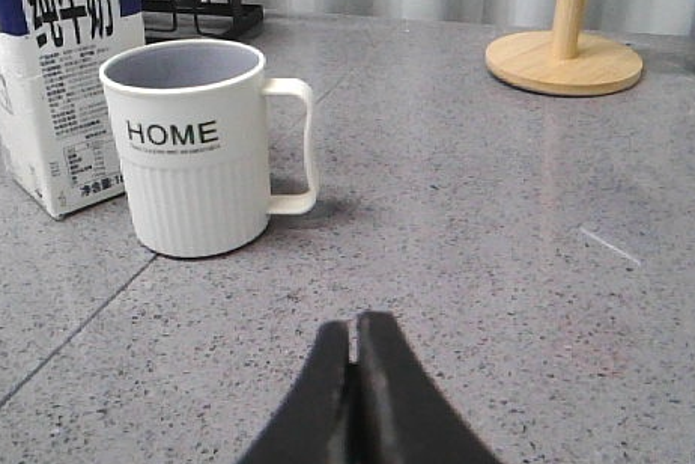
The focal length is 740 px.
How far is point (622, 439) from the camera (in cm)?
28.2
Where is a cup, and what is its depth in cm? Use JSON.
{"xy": [187, 100], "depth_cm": 34.6}
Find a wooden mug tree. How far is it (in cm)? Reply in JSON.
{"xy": [567, 62], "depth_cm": 61.6}
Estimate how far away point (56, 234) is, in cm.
42.2
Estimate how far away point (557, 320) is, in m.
0.344
